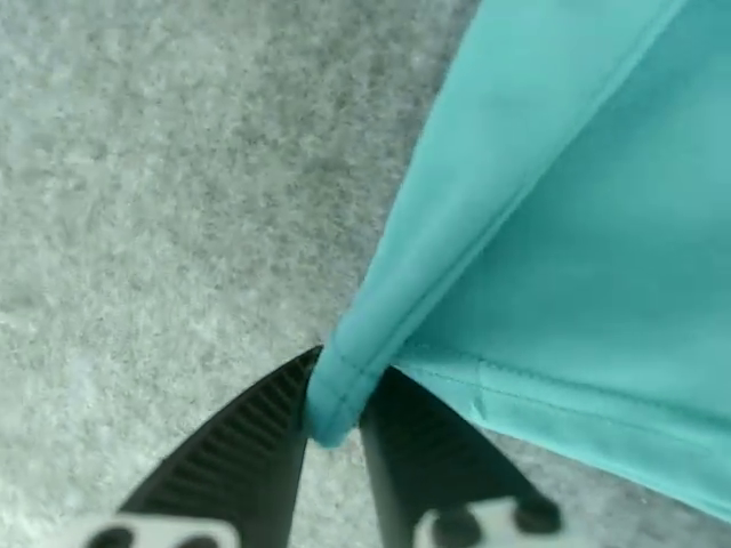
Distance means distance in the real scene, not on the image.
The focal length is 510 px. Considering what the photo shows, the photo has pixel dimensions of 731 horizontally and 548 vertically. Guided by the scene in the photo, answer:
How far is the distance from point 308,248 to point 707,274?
0.090m

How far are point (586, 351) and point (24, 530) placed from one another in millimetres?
230

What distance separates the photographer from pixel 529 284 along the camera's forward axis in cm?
11.5

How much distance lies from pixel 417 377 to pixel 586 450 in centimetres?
4.1

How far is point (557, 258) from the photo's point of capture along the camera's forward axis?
0.112 m

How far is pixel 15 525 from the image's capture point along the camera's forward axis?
8.37 inches

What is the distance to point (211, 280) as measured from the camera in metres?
0.149

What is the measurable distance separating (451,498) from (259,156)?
0.094m

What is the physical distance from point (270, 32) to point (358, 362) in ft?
0.269

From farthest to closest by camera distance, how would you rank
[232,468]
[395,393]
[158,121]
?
1. [158,121]
2. [395,393]
3. [232,468]

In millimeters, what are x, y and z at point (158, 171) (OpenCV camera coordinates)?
(-58, -29, 146)

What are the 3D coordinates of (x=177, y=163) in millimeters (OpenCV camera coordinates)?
(-52, -31, 143)

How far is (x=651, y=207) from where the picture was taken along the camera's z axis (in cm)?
10.4

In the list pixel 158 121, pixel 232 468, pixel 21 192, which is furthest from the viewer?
pixel 21 192

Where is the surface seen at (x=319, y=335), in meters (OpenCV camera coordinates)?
(-0.012, 0.016, 0.142)

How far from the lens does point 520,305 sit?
0.116 m

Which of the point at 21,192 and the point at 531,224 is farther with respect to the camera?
the point at 21,192

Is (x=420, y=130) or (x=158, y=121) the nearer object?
(x=420, y=130)

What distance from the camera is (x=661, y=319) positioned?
0.107 m

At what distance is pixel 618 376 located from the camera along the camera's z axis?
0.112m

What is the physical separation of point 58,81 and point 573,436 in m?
0.168

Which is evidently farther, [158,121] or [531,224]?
[158,121]

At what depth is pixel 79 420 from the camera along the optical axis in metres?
0.182
